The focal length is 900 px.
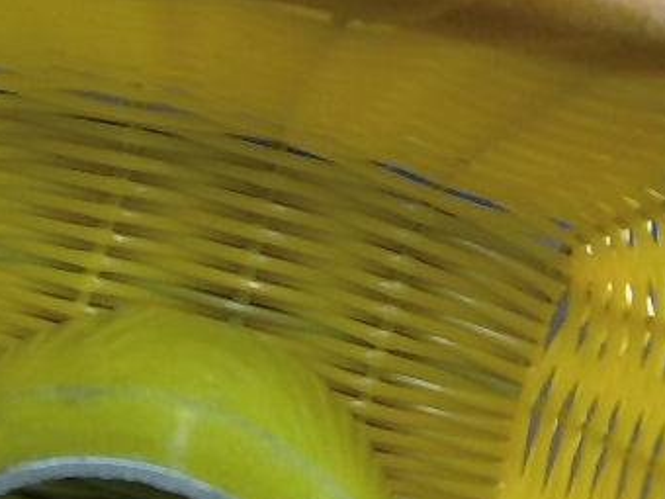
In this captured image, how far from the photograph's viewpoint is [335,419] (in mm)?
176

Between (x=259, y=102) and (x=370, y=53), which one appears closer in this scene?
(x=370, y=53)

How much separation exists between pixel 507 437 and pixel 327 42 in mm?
97

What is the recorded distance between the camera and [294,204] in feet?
0.620

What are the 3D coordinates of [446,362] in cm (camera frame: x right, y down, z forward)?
(2.4, 2.3, 19.4)

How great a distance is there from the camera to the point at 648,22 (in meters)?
0.130

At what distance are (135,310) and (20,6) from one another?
0.068 metres

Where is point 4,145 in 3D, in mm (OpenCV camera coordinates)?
(-69, -22, 185)

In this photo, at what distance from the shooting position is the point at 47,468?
0.467 ft

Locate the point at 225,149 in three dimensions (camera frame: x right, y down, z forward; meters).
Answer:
(-0.022, -0.021, 0.186)

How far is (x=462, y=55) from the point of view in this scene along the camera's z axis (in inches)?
5.54

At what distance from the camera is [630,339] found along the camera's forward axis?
0.177 metres

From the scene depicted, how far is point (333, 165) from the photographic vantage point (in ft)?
0.611

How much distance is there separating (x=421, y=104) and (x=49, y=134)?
3.11 inches

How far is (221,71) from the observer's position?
163 mm

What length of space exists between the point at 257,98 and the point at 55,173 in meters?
0.048

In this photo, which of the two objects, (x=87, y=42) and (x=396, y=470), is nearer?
(x=87, y=42)

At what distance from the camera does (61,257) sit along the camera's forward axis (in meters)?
0.188

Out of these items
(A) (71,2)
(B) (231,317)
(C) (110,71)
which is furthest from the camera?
(B) (231,317)

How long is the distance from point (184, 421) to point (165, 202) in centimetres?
5.9

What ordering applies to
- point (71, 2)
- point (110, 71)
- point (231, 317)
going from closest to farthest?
1. point (71, 2)
2. point (110, 71)
3. point (231, 317)

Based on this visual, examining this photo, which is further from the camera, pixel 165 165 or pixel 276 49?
pixel 165 165
